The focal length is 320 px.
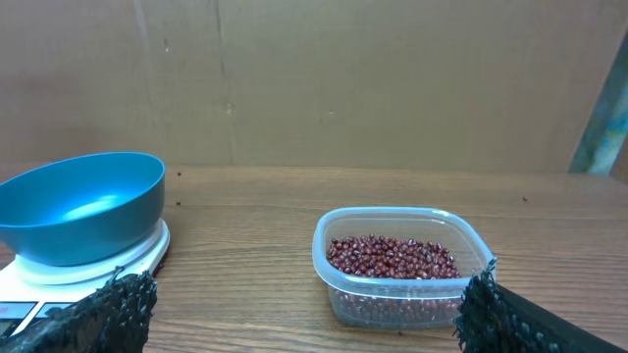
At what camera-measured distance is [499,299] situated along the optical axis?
7.9 cm

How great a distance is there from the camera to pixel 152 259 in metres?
0.350

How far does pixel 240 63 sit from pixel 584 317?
568 mm

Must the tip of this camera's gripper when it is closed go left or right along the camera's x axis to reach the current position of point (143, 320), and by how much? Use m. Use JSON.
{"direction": "left", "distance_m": 0.048}

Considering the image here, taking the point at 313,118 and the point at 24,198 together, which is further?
the point at 313,118

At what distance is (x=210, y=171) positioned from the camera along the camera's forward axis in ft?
2.012

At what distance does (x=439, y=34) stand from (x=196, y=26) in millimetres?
404

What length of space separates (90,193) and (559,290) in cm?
56.4

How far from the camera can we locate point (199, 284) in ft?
1.134

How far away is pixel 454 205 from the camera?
500 mm

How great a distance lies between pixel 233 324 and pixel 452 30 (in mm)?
533

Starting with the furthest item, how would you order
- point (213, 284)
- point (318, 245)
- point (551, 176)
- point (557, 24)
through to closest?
1. point (551, 176)
2. point (557, 24)
3. point (213, 284)
4. point (318, 245)

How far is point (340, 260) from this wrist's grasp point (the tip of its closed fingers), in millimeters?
227

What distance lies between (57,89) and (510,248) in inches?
31.06

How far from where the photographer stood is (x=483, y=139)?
596 mm

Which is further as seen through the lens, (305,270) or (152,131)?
(152,131)

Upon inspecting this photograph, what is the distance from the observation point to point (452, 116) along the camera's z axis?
579 millimetres

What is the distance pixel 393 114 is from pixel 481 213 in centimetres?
22.5

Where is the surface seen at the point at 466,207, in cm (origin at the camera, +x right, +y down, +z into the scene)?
(24.1, 5.1, 49.4)

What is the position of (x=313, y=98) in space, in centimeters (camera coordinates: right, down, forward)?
(0.3, -13.8, 57.5)

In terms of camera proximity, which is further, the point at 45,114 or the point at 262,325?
the point at 45,114

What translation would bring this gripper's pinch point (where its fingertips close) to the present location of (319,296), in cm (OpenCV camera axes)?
(0.8, 9.2, 23.5)

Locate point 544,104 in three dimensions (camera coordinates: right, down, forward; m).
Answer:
(0.415, -0.126, 0.563)

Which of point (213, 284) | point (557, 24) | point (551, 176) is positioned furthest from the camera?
point (551, 176)

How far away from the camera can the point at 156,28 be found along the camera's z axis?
1.753 feet

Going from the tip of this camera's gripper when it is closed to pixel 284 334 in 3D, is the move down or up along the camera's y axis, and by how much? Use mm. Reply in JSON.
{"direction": "down", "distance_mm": 111}

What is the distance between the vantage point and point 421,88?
561mm
